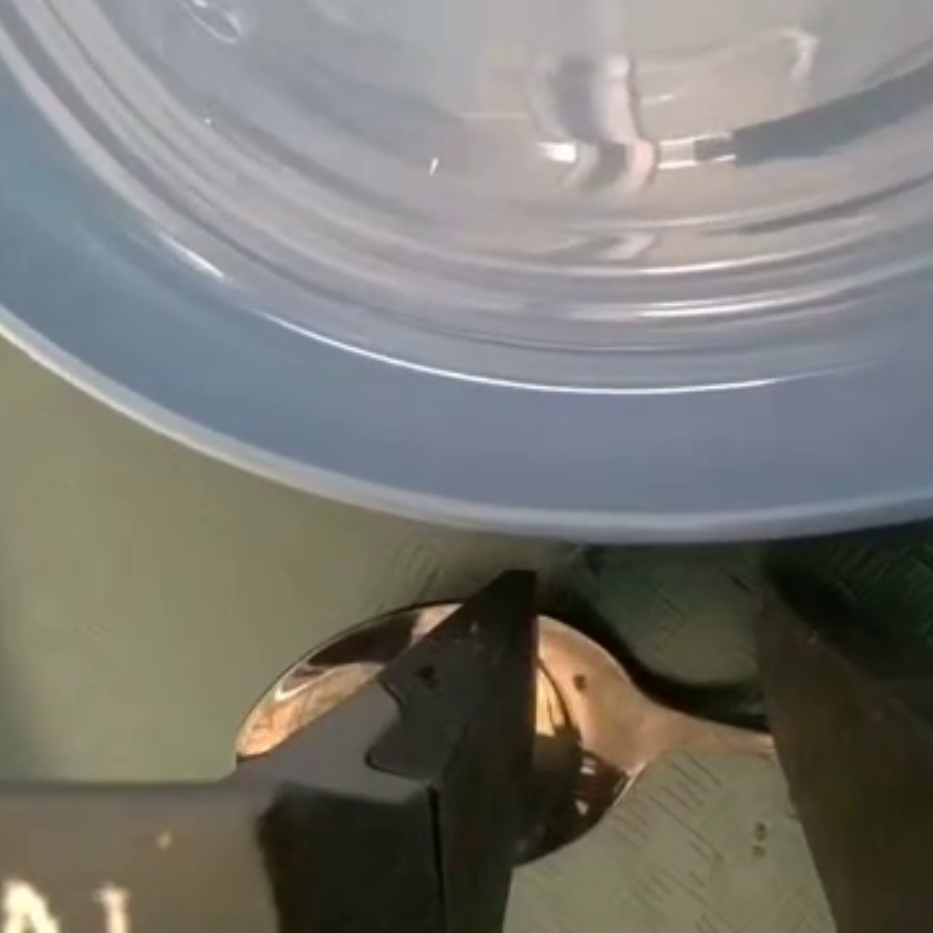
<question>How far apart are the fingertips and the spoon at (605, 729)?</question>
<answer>2.0 cm</answer>
